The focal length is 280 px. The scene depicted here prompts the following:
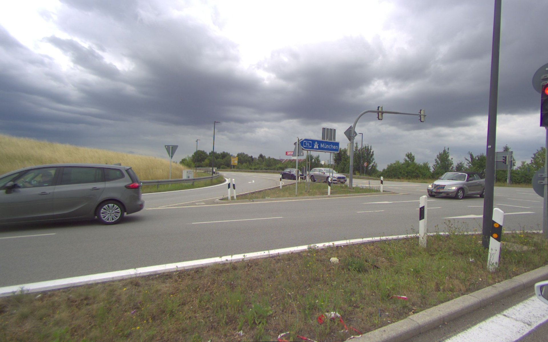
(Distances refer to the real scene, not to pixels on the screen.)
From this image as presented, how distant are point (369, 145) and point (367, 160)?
2738mm

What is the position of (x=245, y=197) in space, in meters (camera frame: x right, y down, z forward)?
(-1.47, 1.13, 13.29)

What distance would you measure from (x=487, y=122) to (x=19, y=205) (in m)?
10.4

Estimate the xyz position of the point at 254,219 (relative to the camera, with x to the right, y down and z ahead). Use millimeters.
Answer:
(-636, 1315, 8243)

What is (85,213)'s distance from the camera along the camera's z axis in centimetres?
745

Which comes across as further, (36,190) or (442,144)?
(442,144)

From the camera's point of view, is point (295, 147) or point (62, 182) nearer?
point (62, 182)

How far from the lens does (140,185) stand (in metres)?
8.02

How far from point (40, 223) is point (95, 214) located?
1.44m

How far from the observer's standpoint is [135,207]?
7889 mm

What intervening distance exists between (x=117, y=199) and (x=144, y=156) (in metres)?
29.9

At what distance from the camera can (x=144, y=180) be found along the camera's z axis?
817 centimetres

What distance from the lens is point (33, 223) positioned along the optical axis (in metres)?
7.46

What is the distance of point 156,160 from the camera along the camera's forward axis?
3345 centimetres

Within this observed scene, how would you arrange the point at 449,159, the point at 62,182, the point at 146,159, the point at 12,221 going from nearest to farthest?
the point at 12,221 < the point at 62,182 < the point at 146,159 < the point at 449,159

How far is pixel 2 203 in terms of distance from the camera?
665 cm

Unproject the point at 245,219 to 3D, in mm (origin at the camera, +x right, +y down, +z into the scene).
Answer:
(-905, 1328, 8319)

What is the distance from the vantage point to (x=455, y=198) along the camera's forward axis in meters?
14.5

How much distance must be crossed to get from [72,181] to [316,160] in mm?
61427

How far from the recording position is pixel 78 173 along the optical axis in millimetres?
7644

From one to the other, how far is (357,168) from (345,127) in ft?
108

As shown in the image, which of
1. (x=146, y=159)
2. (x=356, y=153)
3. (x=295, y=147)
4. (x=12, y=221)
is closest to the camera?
(x=12, y=221)
